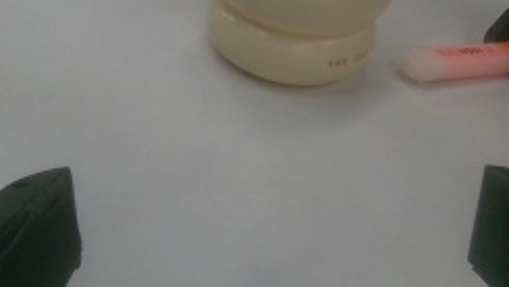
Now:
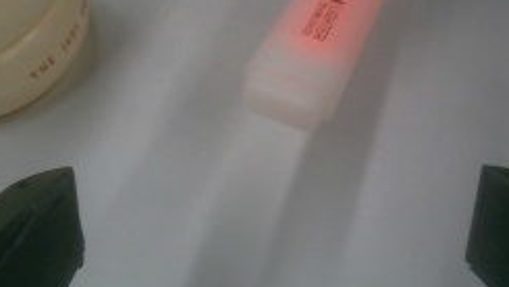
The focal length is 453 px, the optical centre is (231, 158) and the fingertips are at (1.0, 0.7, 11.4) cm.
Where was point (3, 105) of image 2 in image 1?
[298, 74]
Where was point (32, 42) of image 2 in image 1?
[342, 42]
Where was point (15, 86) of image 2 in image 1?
[315, 65]
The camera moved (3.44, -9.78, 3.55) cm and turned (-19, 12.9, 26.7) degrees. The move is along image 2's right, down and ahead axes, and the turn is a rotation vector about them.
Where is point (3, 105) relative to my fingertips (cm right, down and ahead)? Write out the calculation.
Match in image 1: (298, 74)
Lens distortion: small
With the camera's turn undone = (298, 74) rotated by (19, -12.9, -26.7) degrees = (111, -94)
Parallax in y = -94 - 105 = -199 px
Pixels from centre = -94 - 158 = -252 px
Depth = (focal length * move down - pixels from centre * move ahead) / parallax = (453 * (-9.78) - (-252) * 3.55) / (-199) = (-4430.34 - (-894.6)) / (-199) = -3535.74 / (-199) = 17.8 cm
Right of the camera = (x - centre x) * depth / focal length = (3 - 231) * 17.8 / 453 = -9.0 cm
Down from the camera = (y - centre y) * depth / focal length = (105 - 158) * 17.8 / 453 = -2.1 cm
Offset = (right, down, depth) - fingertips = (-9.0, -2.1, 17.8) - (1.0, 0.7, 11.4) = (-10.0, -2.8, 6.4) cm
Between the fingers? no
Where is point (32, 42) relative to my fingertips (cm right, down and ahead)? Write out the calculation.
Match in image 1: (342, 42)
Lens distortion: small
With the camera's turn undone = (342, 42) rotated by (19, -12.9, -26.7) degrees = (139, -153)
Parallax in y = -153 - 42 = -195 px
Pixels from centre = -153 - 158 = -311 px
Depth = (focal length * move down - pixels from centre * move ahead) / parallax = (453 * (-9.78) - (-311) * 3.55) / (-195) = (-4430.34 - (-1104.05)) / (-195) = -3326.29 / (-195) = 17.1 cm
Right of the camera = (x - centre x) * depth / focal length = (32 - 231) * 17.1 / 453 = -7.5 cm
Down from the camera = (y - centre y) * depth / focal length = (42 - 158) * 17.1 / 453 = -4.4 cm
Offset = (right, down, depth) - fingertips = (-7.5, -4.4, 17.1) - (1.0, 0.7, 11.4) = (-8.5, -5.1, 5.7) cm
Between the fingers? no
